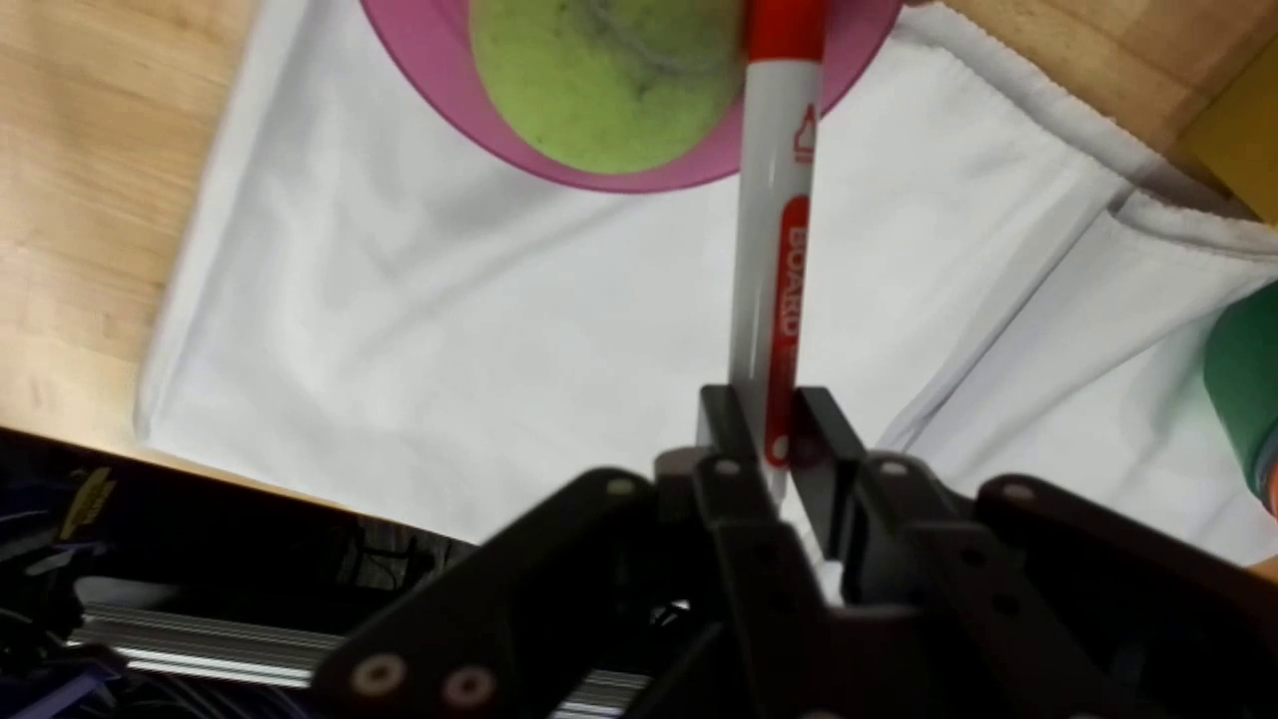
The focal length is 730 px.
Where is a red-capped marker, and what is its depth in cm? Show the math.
Location: (775, 201)
Opposite edges: (736, 245), (806, 250)
Size in pixels = sqrt((806 - 736)^2 + (250 - 245)^2) = 70 px
True size ≈ 1.5 cm
Distance from the camera = focal length * true size / size in pixels = 730 * 1.5 / 70 = 15.6 cm
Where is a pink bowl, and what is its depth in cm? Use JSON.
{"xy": [427, 51], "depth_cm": 16.9}
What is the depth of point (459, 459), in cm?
33.4
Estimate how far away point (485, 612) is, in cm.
9.0
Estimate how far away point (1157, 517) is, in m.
0.346
